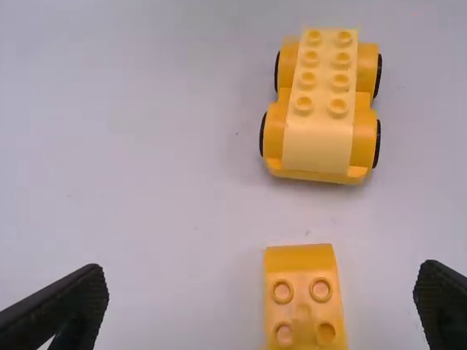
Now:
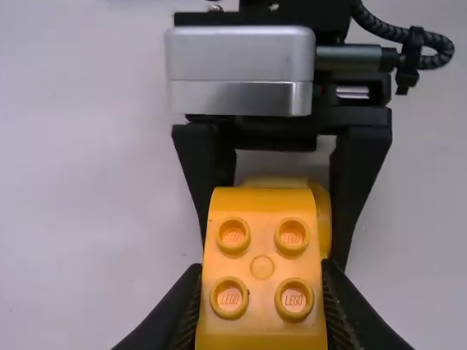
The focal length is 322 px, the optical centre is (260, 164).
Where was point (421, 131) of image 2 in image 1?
[439, 3]
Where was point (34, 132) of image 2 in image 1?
[58, 58]
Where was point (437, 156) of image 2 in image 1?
[458, 22]
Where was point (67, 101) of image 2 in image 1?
[82, 26]
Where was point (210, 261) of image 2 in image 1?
moved
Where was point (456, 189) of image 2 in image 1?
out of view
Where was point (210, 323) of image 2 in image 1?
moved
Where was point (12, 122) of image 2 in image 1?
[32, 52]
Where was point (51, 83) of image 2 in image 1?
[58, 12]
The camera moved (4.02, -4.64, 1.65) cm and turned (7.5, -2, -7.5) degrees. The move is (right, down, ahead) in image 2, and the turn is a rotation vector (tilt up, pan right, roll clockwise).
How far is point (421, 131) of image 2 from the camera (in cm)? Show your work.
Match in image 1: (439, 3)
Lens distortion: small
Corrected for the turn = (439, 3) rotated by (-7.5, 2, 7.5) degrees = (461, 74)
Disparity in y = 74 - 131 = -57 px
Pixels from centre = 74 - 164 = -90 px
Depth = (focal length * move down - pixels from centre * move ahead) / disparity = (322 * (-4.64) - (-90) * 1.65) / (-57) = (-1494.08 - (-148.5)) / (-57) = -1345.58 / (-57) = 23.6 cm
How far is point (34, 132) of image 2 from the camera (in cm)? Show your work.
Match in image 1: (58, 58)
Lens distortion: small
Corrected for the turn = (58, 58) rotated by (-7.5, 2, 7.5) degrees = (92, 82)
Disparity in x = 92 - 34 = 58 px
Pixels from centre = 92 - 260 = -168 px
Depth = (focal length * move right - pixels from centre * move ahead) / disparity = (322 * 4.02 - (-168) * 1.65) / 58 = (1294.44 - (-277.2)) / 58 = 1571.64 / 58 = 27.1 cm
